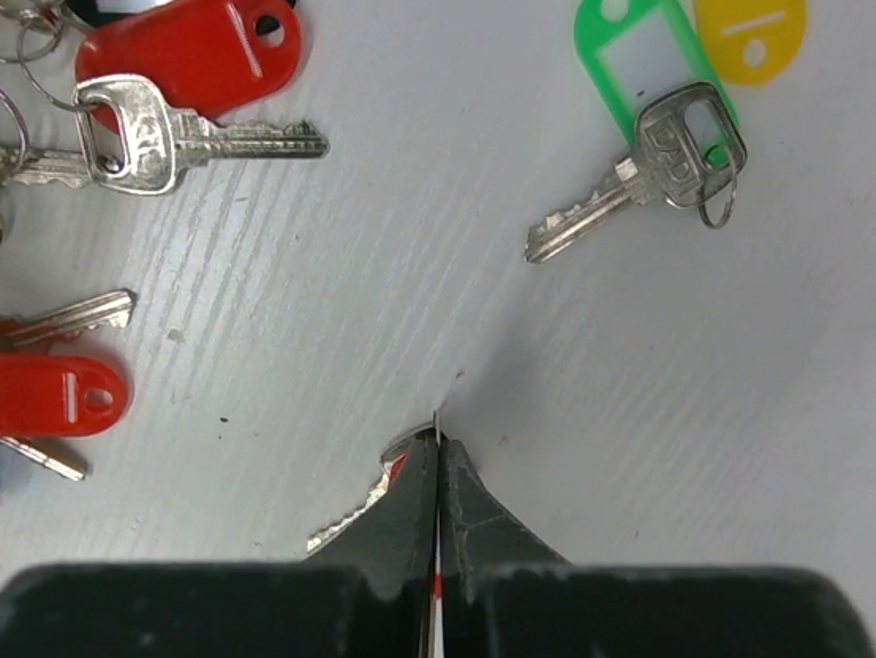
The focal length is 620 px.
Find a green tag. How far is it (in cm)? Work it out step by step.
Location: (639, 46)
Edge pixels: (600, 93), (698, 42)
Apparent size = √((698 - 600)² + (93 - 42)²) = 110 px
Actual size ≈ 2.3 cm
Distance from the camera = focal length · actual size / apparent size = 620 · 2.3 / 110 = 13.0 cm
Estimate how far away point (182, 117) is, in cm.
13.3
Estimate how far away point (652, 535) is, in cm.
16.6
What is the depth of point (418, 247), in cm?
14.3
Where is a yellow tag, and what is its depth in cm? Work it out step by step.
Location: (751, 38)
Edge pixels: (702, 42), (800, 42)
Apparent size = 800 - 702 = 98 px
Actual size ≈ 2.1 cm
Distance from the camera = focal length · actual size / apparent size = 620 · 2.1 / 98 = 13.3 cm
